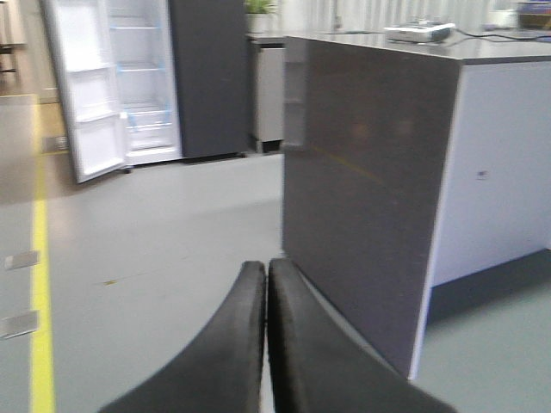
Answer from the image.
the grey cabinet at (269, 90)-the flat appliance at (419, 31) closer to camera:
the flat appliance
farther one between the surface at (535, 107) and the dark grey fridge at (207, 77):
the dark grey fridge at (207, 77)
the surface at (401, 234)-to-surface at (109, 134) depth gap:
140 cm
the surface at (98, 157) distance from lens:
253 cm
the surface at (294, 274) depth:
11 cm
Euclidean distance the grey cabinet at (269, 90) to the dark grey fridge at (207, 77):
48 cm
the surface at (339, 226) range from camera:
144 cm
